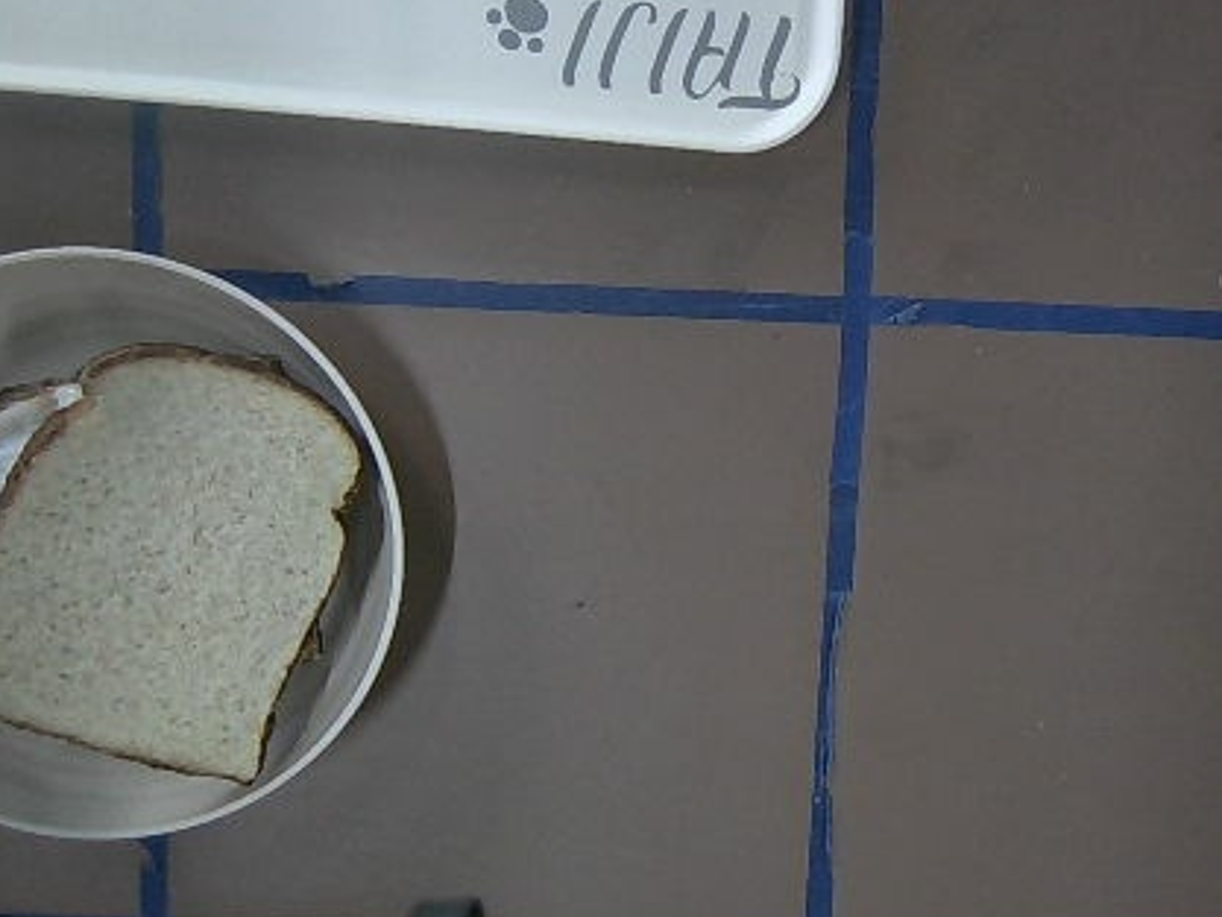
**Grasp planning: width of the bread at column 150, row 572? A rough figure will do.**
About 11 centimetres, judging by the image.

